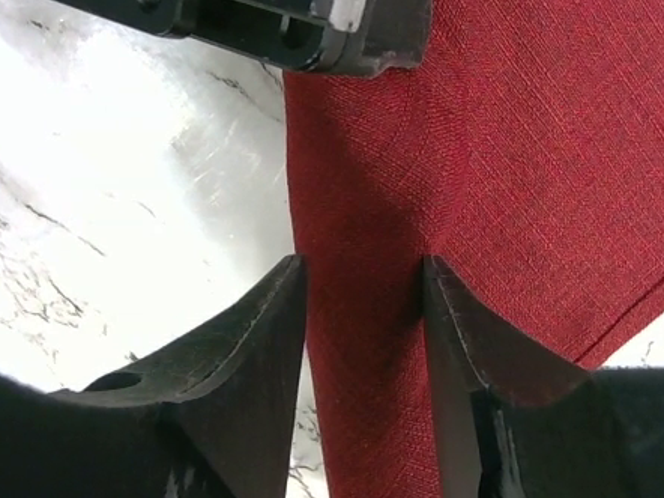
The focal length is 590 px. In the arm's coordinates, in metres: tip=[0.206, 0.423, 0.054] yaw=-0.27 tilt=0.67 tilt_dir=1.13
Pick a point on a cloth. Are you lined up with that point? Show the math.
Cloth: at (598, 128)
Spot straight below the gripper: (359, 256)
Error right in the picture ≈ 0.079 m
Error up in the picture ≈ 0.030 m
Picture right, in the arm's axes = (cos(yaw), sin(yaw)) = (cos(-0.27), sin(-0.27)) = (0.964, -0.267)
Picture up, in the arm's axes = (-sin(yaw), cos(yaw)) = (0.267, 0.964)
Move = error right · picture right + error up · picture up = 0.079 · (0.964, -0.267) + 0.030 · (0.267, 0.964) = (0.084, 0.008) m
Target = tip + move = (0.206, 0.423) + (0.084, 0.008) = (0.290, 0.431) m
Distance to move = √(0.084² + 0.008²) = 0.084 m
Lined up (within 0.02 m)? 0.084 ≥ 0.02, so no
